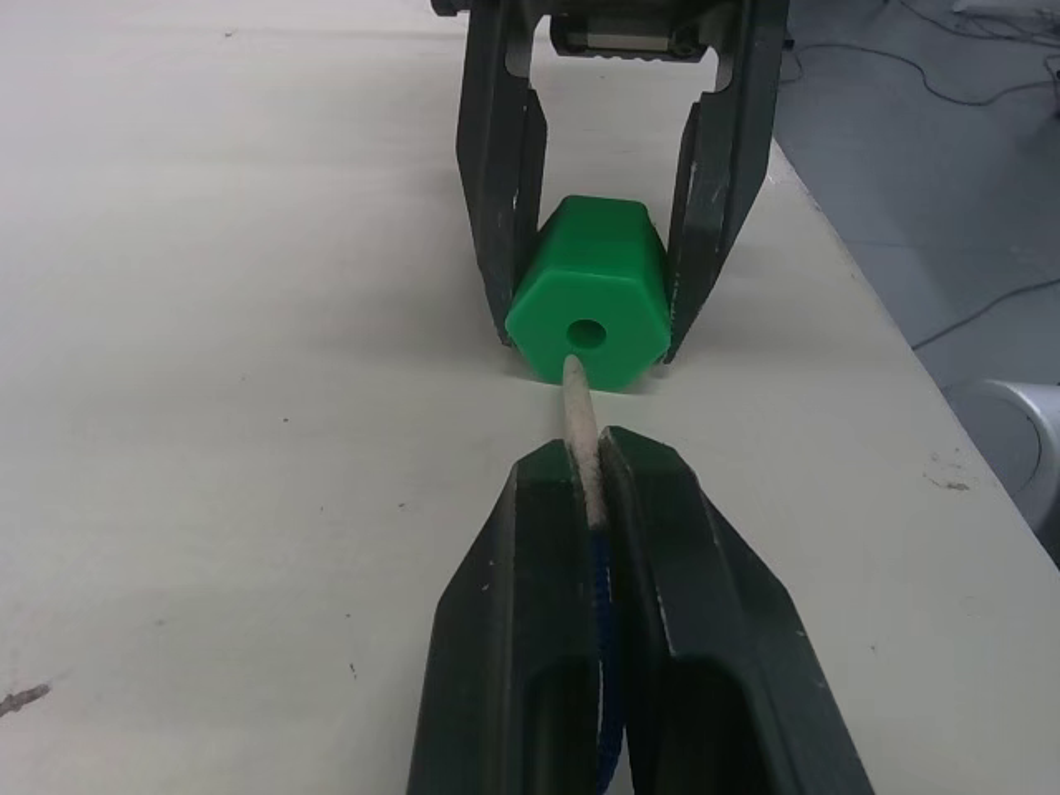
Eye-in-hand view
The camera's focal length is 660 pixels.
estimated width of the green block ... 2.9 cm.
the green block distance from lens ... 11.9 cm.
